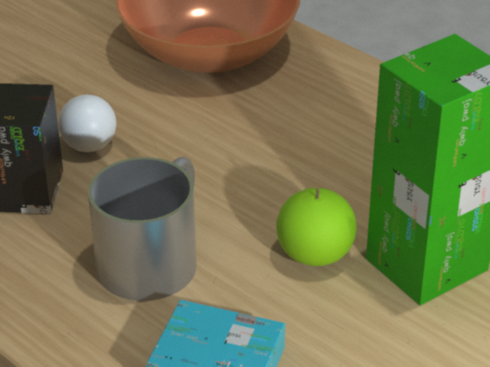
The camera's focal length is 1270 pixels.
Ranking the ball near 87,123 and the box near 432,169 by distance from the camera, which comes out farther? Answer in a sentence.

It's the ball.

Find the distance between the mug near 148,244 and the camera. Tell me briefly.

980 mm.

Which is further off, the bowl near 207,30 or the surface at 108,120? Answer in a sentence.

I think the bowl near 207,30.

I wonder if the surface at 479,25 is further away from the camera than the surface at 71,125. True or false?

True

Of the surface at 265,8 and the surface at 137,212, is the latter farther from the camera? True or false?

False

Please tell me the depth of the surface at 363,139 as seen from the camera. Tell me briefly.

1186 mm, roughly.

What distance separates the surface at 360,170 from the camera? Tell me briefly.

Depth: 1149 mm.

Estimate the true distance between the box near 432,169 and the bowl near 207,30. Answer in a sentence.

They're about 467 mm apart.

